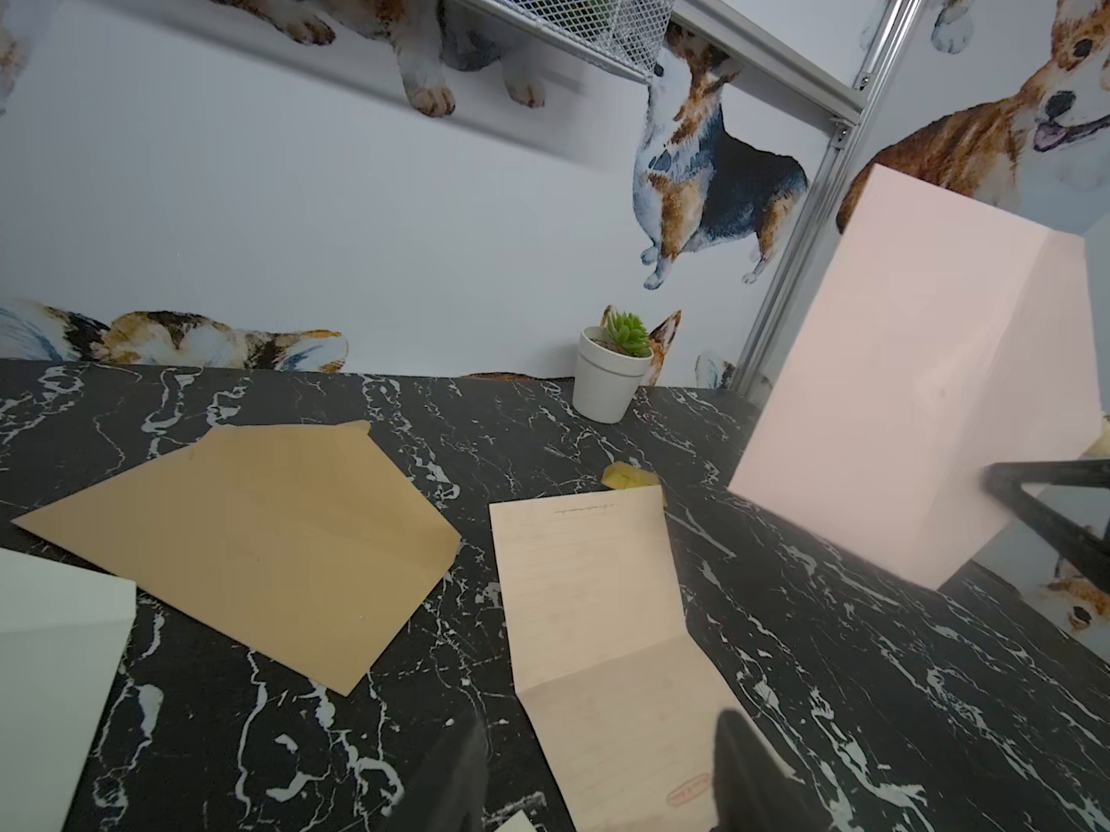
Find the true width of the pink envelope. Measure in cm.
16.9cm

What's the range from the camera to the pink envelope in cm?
26.7cm

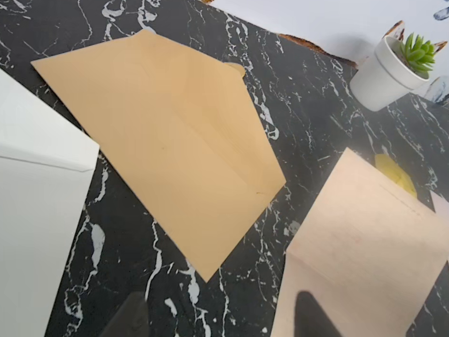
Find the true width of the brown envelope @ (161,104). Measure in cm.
14.6cm

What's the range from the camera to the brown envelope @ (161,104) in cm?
30.7cm

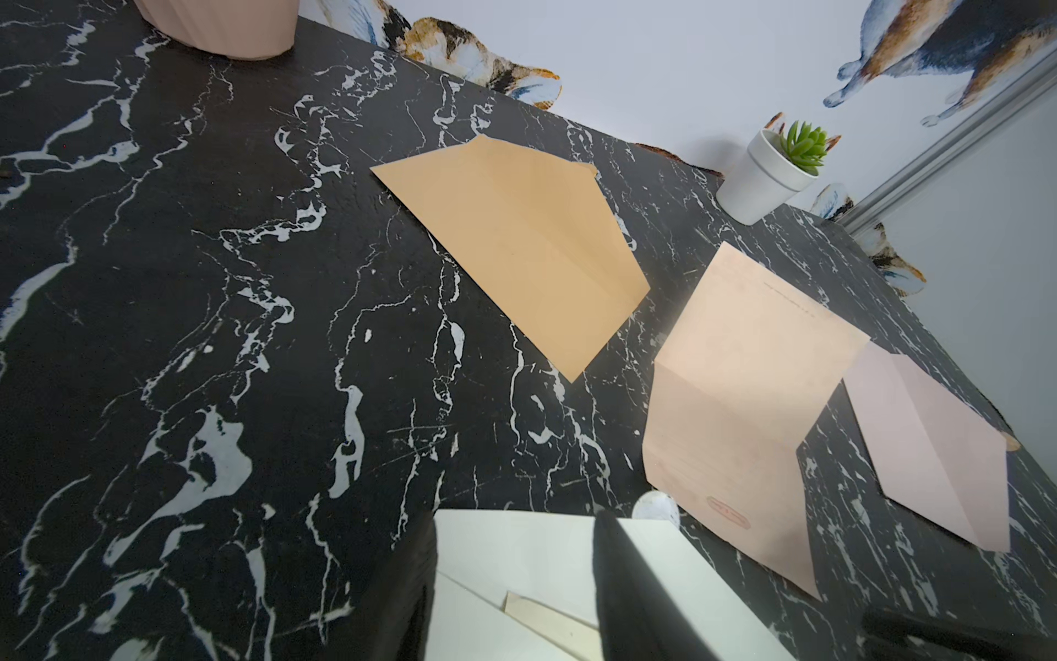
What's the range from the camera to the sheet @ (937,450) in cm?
38.5cm

